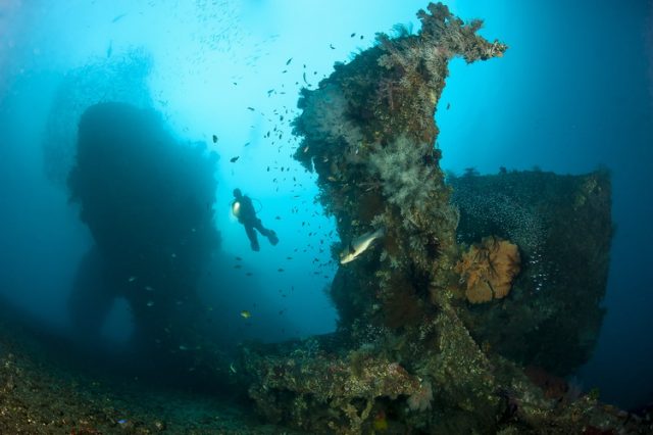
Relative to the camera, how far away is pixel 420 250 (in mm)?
5145

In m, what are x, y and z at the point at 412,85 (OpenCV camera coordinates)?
(1.33, -2.04, 5.49)

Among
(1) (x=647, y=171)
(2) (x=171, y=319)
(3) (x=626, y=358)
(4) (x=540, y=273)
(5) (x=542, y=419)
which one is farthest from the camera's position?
(1) (x=647, y=171)

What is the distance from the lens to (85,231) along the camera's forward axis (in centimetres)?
3072

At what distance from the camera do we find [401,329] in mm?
5242

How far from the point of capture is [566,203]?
8.53 metres

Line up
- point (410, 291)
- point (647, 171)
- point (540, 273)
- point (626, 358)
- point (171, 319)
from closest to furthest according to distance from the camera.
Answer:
point (410, 291) → point (540, 273) → point (171, 319) → point (626, 358) → point (647, 171)

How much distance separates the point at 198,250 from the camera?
63.5 ft

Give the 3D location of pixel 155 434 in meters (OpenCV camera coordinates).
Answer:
(-1.95, 2.47, 4.04)

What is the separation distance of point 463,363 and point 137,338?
16030 millimetres

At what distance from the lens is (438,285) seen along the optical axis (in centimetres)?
509

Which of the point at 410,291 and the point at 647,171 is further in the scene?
the point at 647,171

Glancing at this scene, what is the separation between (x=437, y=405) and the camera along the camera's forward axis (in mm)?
4965

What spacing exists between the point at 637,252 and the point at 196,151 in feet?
270

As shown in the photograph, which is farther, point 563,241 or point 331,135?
point 563,241

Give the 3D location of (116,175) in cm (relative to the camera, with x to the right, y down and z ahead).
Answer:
(-1011, -204, 1709)

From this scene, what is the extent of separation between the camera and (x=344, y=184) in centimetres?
611

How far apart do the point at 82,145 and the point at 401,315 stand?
18.5 metres

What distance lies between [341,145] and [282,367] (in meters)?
3.78

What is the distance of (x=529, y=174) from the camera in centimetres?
926

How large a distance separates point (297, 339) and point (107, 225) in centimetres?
1378

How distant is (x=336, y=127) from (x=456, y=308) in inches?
141

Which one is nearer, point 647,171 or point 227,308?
point 227,308
